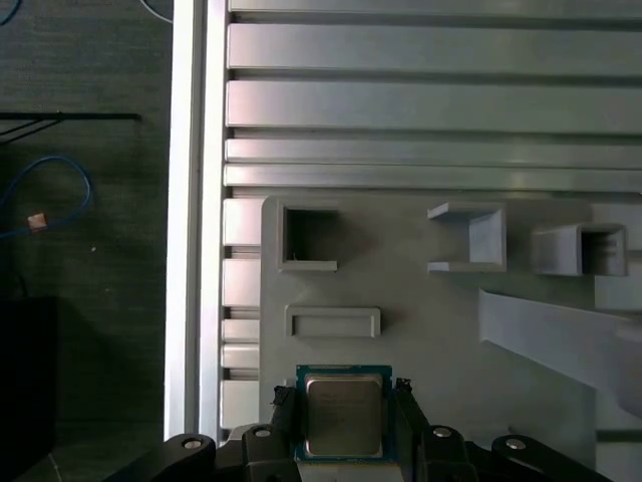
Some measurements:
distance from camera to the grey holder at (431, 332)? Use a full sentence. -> The z-distance from the camera to the grey holder at (431, 332) is 255 mm.
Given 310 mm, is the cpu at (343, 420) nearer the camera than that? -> yep
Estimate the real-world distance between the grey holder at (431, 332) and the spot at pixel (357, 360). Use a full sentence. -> The distance separating the grey holder at (431, 332) and the spot at pixel (357, 360) is roughly 51 mm.
